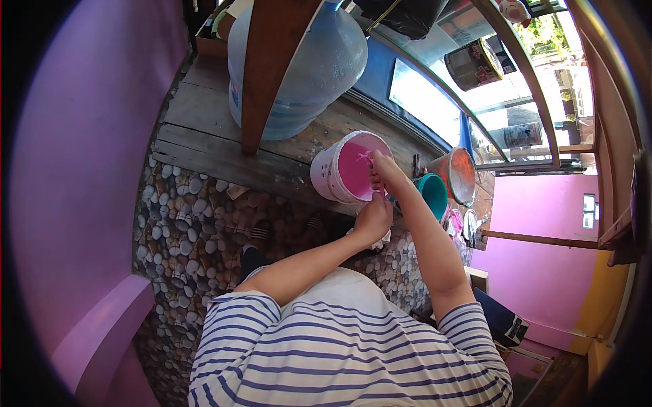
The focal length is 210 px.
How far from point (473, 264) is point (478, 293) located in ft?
2.522

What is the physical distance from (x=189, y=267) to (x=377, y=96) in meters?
1.445

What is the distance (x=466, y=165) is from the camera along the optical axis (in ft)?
2.705

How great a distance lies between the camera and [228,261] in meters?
1.205

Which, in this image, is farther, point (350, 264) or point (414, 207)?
point (350, 264)

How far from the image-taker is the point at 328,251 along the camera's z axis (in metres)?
0.370

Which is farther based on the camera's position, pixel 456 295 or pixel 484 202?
pixel 484 202

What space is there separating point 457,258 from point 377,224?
0.177 meters

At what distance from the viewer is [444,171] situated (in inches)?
29.48

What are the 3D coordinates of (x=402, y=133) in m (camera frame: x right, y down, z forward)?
(0.300, -0.287, 0.804)

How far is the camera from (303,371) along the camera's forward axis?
16.3 centimetres

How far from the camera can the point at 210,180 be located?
1.127m

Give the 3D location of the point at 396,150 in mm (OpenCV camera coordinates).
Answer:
(266, -212, 795)

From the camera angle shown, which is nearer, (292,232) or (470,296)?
(470,296)

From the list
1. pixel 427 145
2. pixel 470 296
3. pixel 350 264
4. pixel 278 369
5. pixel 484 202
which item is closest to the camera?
pixel 278 369

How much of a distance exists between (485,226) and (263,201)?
1522 mm

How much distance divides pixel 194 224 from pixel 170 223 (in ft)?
0.608

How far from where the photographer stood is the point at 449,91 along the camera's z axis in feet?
1.690

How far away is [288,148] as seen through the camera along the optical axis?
61.8 cm

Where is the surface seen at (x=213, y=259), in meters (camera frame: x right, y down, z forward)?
(-0.769, 0.373, 1.182)

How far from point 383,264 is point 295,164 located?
1.346 meters

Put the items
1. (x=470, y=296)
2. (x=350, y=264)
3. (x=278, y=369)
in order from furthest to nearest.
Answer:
(x=350, y=264)
(x=470, y=296)
(x=278, y=369)

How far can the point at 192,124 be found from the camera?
47.9 centimetres
